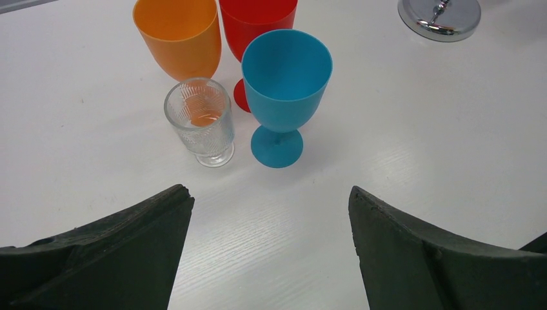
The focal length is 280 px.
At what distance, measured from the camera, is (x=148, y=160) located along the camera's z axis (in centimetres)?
38.4

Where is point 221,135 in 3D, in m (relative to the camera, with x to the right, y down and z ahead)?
(-0.062, -0.026, 0.312)

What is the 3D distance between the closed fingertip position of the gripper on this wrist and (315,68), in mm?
173

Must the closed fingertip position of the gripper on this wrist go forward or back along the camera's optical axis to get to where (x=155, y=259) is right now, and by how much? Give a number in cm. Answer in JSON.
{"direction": "back", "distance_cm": 4.3}

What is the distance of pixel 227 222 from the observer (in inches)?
13.96

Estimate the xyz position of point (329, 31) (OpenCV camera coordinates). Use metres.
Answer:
(0.093, -0.225, 0.497)

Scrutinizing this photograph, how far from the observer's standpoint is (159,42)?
0.854 ft

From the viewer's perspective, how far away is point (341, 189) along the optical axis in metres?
0.38

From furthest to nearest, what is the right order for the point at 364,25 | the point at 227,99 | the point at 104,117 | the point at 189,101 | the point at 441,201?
the point at 364,25
the point at 104,117
the point at 441,201
the point at 189,101
the point at 227,99

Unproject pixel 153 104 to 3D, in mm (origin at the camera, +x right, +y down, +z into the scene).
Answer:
(-188, -80, 421)

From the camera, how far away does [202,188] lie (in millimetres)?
371

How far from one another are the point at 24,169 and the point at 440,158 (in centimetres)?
57.8

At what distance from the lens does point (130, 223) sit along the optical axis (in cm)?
9.2

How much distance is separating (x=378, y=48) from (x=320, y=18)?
11.9cm

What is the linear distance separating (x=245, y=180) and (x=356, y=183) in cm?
15.1

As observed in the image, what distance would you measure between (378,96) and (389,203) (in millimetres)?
173

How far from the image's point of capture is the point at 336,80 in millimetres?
454

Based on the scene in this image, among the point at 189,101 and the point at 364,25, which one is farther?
the point at 364,25

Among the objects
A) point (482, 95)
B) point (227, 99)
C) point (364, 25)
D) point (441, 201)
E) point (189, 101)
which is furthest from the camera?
point (364, 25)

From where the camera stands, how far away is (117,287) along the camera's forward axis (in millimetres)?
83

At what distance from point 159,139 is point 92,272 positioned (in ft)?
1.16

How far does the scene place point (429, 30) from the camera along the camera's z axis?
493mm

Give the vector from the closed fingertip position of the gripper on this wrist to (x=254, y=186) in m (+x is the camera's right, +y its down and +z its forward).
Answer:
(-0.026, 0.021, 0.227)

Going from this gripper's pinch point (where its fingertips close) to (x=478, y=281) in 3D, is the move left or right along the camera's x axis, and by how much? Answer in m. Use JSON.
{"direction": "right", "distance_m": 0.042}

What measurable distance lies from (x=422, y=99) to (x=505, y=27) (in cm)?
26.0

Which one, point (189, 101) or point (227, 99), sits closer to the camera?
point (227, 99)

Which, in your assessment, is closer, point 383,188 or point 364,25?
point 383,188
